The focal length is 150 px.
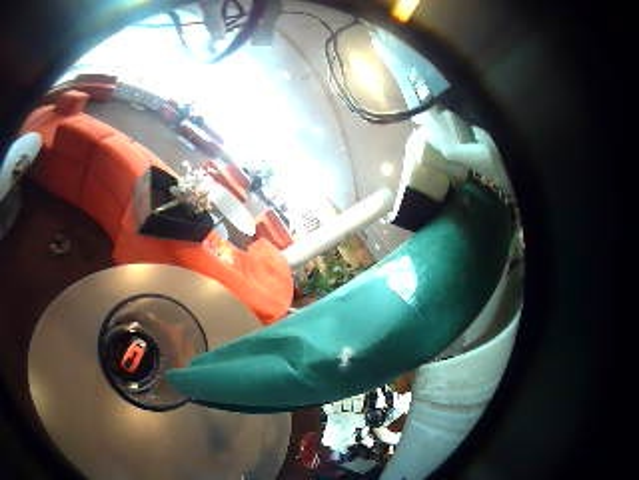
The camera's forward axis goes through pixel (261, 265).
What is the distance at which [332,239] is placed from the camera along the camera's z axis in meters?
3.044

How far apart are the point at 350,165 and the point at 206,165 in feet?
14.326

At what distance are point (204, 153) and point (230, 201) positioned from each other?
3.401m

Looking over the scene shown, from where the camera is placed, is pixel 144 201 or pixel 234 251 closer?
pixel 144 201

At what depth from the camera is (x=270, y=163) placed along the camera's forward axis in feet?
15.585

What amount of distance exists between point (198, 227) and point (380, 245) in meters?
5.816

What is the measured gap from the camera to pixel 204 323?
1.486 feet

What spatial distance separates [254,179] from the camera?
5155 mm

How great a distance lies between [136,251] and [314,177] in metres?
5.757

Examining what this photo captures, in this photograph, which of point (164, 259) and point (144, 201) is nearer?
point (144, 201)

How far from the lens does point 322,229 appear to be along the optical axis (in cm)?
313.1

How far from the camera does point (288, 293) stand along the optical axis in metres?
2.193

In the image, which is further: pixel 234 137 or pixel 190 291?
pixel 234 137

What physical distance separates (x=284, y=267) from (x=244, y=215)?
1144 millimetres

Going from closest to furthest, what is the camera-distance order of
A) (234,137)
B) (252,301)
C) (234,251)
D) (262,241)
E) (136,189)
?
(136,189), (252,301), (234,251), (262,241), (234,137)

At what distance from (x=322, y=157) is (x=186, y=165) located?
5324 millimetres

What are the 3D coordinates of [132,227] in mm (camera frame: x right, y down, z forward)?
(-648, -203, 608)

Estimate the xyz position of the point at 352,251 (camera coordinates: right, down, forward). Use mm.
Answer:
(4028, -667, 5792)

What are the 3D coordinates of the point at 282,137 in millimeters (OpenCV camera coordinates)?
(803, -4436, 4061)

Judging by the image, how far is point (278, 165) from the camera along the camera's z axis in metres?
4.749

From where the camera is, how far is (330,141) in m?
3.524

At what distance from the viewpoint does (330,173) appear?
443.5cm

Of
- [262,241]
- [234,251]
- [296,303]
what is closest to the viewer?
[234,251]
